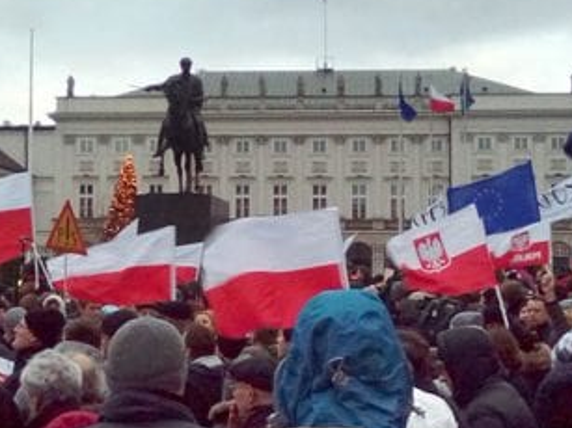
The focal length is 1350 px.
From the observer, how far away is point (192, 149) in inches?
981

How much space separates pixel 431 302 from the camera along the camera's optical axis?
47.4 feet

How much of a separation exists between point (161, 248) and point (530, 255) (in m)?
4.53

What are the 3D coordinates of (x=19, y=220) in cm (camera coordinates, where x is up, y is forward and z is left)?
(-6, 1202, 239)

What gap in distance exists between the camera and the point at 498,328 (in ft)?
22.6

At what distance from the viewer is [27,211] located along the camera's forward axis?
11977 mm

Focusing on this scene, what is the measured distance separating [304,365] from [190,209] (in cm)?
1807

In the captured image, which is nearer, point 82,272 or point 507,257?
point 82,272

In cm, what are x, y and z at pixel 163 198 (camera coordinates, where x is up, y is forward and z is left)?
(24, 2059, 189)

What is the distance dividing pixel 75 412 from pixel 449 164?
73.8 m

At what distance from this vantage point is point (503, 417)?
530 centimetres

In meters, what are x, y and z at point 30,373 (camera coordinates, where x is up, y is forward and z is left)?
(-0.59, 4.96, 0.94)

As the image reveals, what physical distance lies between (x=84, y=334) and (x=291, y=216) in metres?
1.78

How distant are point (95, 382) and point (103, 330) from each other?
259 cm

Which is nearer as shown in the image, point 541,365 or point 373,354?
point 373,354

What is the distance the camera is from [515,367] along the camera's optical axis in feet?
21.8

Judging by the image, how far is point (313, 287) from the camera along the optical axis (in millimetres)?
8124

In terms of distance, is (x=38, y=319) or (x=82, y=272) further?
(x=82, y=272)

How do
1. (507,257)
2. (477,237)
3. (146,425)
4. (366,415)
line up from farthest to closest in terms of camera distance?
(507,257) → (477,237) → (146,425) → (366,415)

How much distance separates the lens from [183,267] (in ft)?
50.9

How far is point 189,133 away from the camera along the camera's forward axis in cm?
2496

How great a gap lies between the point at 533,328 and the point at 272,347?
173cm

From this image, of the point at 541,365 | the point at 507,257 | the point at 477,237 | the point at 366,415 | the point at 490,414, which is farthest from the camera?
the point at 507,257
